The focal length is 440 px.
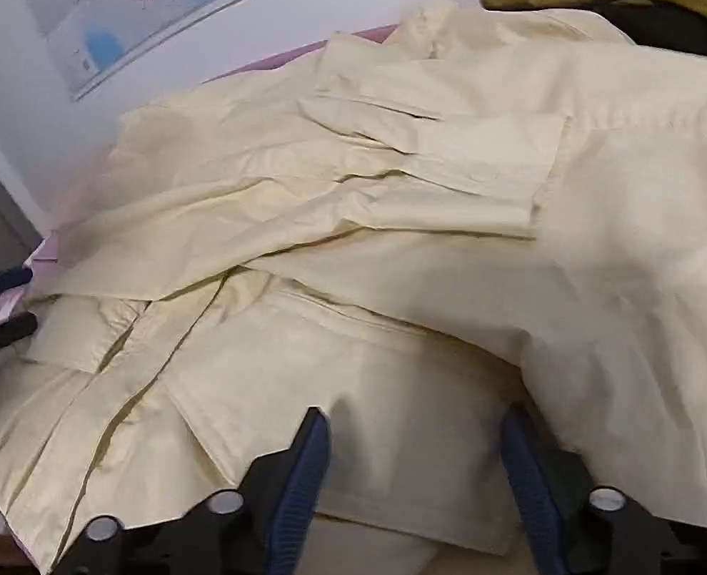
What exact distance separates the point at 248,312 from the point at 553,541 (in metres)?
0.131

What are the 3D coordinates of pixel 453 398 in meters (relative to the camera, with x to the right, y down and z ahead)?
(0.027, 0.030, 0.115)

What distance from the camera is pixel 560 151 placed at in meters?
0.159

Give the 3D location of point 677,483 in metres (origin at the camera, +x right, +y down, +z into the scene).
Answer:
(0.069, 0.042, 0.069)

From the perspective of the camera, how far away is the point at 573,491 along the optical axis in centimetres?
6.7

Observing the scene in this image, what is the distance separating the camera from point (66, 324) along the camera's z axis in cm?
22.5

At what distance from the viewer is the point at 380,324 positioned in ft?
0.450

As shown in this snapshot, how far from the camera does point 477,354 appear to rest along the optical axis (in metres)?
0.121

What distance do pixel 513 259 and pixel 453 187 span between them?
0.140 feet

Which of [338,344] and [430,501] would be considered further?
[338,344]

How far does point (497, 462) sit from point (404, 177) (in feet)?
0.388

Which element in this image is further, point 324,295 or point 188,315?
point 188,315

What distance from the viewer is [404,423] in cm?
11.4

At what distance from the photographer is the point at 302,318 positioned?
5.95 inches

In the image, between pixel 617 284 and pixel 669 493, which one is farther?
pixel 617 284

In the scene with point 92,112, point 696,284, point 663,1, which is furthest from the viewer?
point 92,112

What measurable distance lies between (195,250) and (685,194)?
21.0 cm

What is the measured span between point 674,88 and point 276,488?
0.214 m

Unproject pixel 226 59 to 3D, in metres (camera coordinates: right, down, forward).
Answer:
(-0.170, -0.290, 0.495)

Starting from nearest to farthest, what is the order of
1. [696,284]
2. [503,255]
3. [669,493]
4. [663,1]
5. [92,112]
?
[669,493], [696,284], [503,255], [663,1], [92,112]

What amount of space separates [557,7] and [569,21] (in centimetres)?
3.4

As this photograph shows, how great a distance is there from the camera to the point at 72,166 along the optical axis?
85.7cm

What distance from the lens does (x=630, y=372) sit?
0.293 feet
